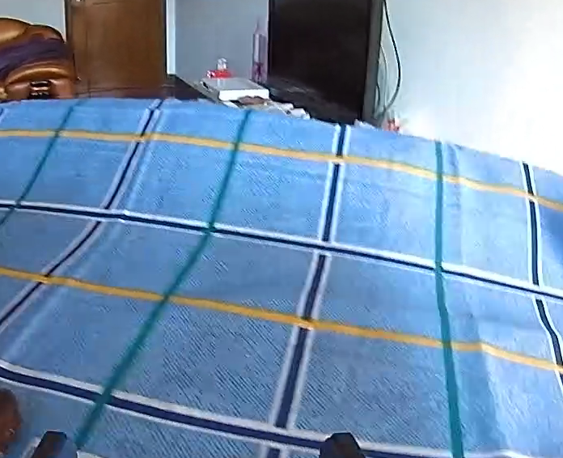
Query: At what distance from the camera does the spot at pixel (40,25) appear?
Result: I'd say 3348 mm.
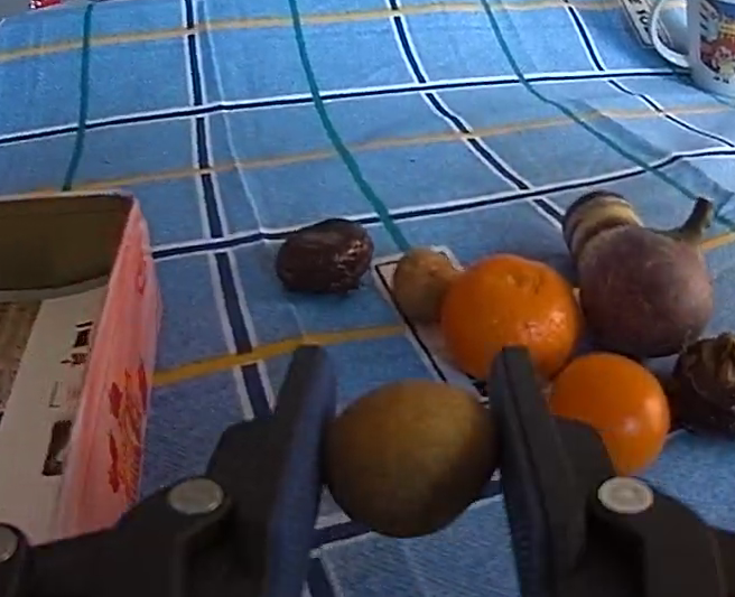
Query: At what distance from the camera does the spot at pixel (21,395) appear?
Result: I'd say 215 mm.
